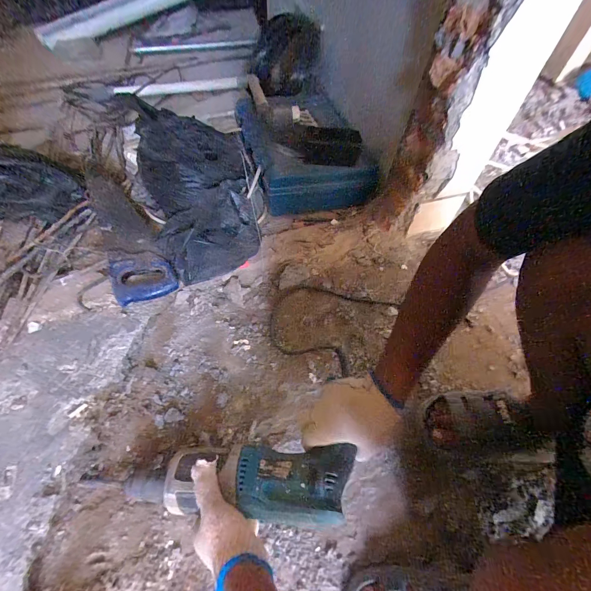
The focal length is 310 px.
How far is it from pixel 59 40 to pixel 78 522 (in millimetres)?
2143

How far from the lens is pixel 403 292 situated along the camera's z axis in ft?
2.411

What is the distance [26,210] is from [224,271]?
50.3 centimetres

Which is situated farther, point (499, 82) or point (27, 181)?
point (27, 181)

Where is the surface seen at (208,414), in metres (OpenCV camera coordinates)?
(-0.162, 0.222, 0.569)

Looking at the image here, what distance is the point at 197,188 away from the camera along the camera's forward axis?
735 mm

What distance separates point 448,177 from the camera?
0.673 meters

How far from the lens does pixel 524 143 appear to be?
44.64 inches

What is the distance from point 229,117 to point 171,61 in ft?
2.586

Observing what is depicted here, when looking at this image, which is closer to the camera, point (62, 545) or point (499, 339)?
point (62, 545)

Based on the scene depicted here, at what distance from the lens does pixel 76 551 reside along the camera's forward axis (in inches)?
18.15

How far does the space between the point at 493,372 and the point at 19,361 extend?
937mm

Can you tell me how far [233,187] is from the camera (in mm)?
755

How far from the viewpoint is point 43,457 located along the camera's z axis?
50.1cm

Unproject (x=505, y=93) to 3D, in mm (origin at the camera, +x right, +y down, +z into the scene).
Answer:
(383, -368, 557)

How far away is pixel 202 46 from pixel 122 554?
7.166ft

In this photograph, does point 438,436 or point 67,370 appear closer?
point 438,436

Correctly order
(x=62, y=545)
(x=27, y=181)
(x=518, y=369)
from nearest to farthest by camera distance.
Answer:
(x=62, y=545) → (x=518, y=369) → (x=27, y=181)

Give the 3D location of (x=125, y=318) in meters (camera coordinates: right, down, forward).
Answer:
(-0.360, 0.048, 0.646)

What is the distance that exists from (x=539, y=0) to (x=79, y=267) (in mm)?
968

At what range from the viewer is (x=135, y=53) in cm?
147.4

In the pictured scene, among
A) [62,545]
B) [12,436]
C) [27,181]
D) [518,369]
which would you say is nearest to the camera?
[62,545]

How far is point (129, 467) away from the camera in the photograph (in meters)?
0.518
